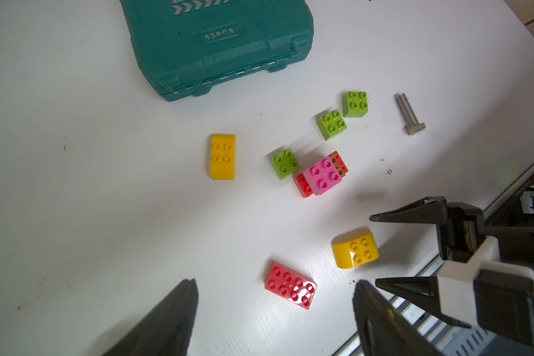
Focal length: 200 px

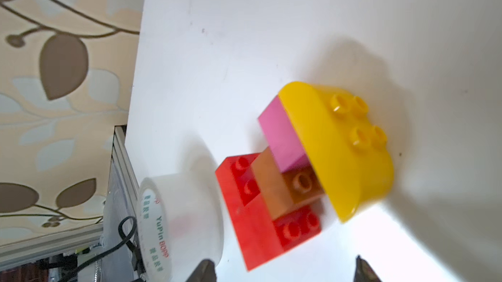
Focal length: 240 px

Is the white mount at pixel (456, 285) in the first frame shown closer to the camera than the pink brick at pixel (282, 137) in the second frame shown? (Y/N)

N

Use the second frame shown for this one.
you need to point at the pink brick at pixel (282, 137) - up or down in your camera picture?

Up

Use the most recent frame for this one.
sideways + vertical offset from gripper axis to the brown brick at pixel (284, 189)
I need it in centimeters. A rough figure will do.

0 centimeters left, then 2 centimeters up

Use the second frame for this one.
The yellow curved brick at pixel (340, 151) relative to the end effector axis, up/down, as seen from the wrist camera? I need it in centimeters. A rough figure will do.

4 centimeters up

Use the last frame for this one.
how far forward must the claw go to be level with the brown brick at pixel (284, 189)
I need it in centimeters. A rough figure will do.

3 centimeters

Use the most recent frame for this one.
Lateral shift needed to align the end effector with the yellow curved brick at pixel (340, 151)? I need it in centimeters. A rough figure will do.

2 centimeters right

